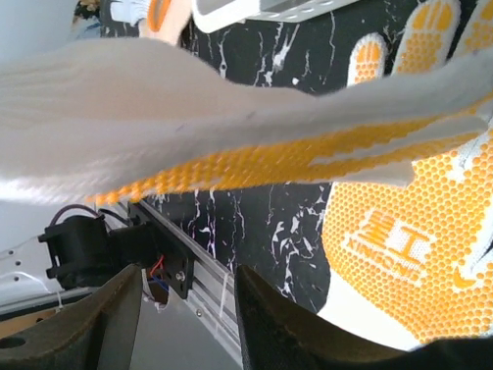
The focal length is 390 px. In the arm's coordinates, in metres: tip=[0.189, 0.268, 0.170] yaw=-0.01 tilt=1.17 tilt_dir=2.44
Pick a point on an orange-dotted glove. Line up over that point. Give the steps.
Orange-dotted glove: pixel (417, 252)
Where the gripper would land: (416, 228)
Offset right in the image: about 0.002 m
Offset up in the image: about -0.014 m
Image right, in the arm's axes = (cos(yaw), sin(yaw)) = (cos(-0.01), sin(-0.01)) = (1.000, -0.010)
Image up, in the arm's axes = (-sin(yaw), cos(yaw)) = (0.010, 1.000)
Move = offset right * image right + offset up * image up = 0.002 * (1.000, -0.010) + (-0.014) * (0.010, 1.000) = (0.002, -0.014) m
Goal = tip + move = (0.189, 0.268) + (0.002, -0.014) = (0.191, 0.254) m
Distance to move = sqrt(0.002^2 + (-0.014)^2) = 0.014 m
Already lined up (within 0.02 m)? 0.014 < 0.02, so yes
